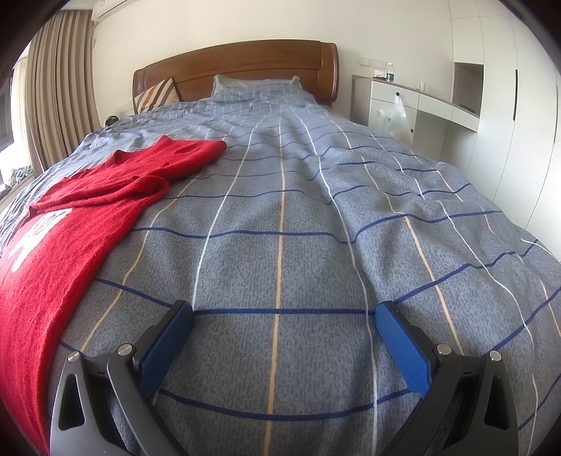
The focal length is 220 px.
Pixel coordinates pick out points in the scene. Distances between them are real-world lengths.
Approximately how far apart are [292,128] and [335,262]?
31.7cm

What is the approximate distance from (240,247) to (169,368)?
0.075 meters

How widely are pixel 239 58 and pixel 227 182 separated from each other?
5.757 feet

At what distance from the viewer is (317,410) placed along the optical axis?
0.061m

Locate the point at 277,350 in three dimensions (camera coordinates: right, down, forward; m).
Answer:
(-0.002, 0.044, 0.079)

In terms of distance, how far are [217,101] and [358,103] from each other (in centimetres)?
108.9

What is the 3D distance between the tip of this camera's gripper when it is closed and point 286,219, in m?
0.052

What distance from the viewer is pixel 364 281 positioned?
11.0cm

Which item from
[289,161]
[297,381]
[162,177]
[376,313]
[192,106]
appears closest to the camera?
[297,381]

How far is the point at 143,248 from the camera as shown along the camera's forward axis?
0.120 m

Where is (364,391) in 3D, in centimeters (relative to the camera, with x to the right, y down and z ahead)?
(3.3, 6.0, 6.7)

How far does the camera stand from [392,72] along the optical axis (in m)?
1.323

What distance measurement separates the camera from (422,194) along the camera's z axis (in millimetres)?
168

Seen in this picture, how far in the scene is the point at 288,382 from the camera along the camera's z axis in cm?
6.9

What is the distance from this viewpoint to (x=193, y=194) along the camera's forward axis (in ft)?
0.580

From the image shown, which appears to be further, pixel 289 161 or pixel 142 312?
pixel 289 161

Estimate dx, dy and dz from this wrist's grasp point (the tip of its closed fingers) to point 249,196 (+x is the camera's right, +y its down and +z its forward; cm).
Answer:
(-2.8, -7.3, 4.2)

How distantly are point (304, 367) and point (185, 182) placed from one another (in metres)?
0.200

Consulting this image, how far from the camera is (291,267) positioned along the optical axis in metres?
0.113

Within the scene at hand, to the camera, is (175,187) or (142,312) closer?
(142,312)

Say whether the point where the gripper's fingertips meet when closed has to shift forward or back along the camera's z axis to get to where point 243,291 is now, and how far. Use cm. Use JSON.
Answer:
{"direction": "back", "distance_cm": 2.8}

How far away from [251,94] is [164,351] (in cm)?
148.5

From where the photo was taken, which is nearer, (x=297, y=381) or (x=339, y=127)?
(x=297, y=381)

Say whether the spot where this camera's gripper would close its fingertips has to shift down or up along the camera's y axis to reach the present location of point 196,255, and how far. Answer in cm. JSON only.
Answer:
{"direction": "up", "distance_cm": 2.8}

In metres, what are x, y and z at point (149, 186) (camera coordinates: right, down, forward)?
(-0.122, -0.050, 0.166)

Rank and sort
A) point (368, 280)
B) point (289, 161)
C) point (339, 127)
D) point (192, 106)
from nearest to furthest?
point (368, 280) < point (289, 161) < point (339, 127) < point (192, 106)

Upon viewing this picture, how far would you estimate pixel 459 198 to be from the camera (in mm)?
161
